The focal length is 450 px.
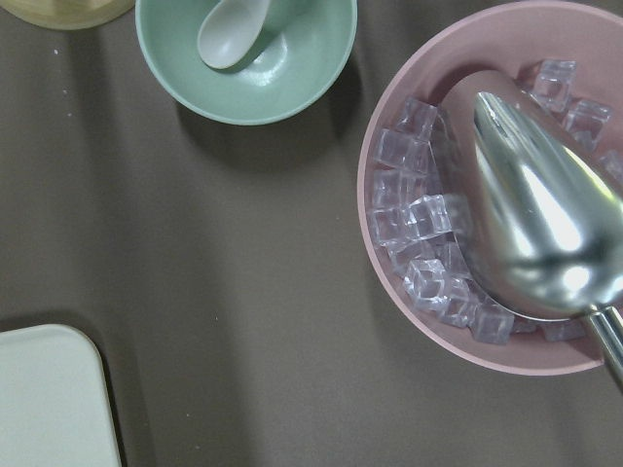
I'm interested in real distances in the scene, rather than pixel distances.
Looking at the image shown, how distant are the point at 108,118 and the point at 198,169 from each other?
7.5 cm

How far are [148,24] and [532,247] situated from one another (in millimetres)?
264

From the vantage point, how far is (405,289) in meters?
0.252

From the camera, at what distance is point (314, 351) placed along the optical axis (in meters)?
0.334

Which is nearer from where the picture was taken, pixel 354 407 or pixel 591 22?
pixel 591 22

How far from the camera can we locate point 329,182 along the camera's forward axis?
332mm

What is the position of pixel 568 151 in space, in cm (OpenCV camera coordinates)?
(13.9, -4.4, 24.4)

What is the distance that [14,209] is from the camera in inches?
12.99

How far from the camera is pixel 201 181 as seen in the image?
1.085 feet

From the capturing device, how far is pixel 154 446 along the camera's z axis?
335 millimetres

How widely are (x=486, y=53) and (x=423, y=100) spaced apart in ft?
0.147

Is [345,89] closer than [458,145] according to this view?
No

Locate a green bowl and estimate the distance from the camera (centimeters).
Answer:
[244, 88], 32.2 centimeters

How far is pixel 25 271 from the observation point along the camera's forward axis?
331 millimetres

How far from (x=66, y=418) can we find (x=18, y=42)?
28.0cm

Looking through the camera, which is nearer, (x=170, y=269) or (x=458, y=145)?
(x=458, y=145)

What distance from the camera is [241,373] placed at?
0.334 meters

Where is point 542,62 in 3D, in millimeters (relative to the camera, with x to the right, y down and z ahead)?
(141, -104, 276)
